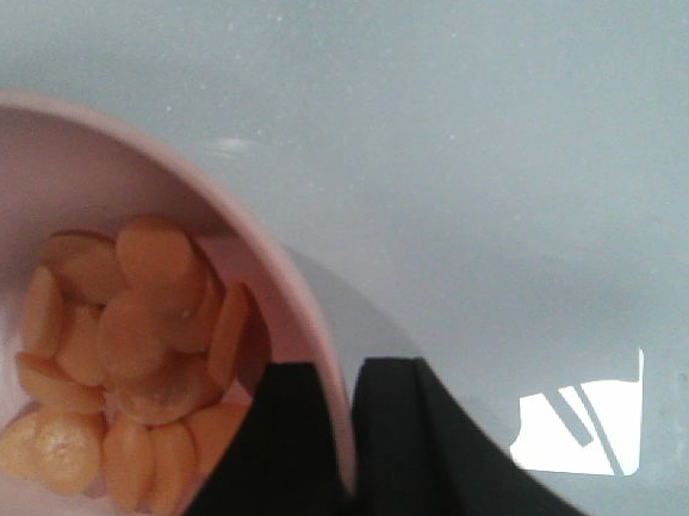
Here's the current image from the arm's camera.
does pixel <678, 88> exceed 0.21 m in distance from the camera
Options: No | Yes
No
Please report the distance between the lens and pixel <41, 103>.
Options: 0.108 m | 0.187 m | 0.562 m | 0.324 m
0.108 m
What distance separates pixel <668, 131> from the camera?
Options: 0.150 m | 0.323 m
0.150 m
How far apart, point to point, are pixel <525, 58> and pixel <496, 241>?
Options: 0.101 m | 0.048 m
0.048 m
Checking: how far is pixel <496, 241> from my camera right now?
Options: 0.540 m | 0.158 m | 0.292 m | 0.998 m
0.158 m
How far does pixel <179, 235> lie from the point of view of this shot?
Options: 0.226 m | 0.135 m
0.135 m
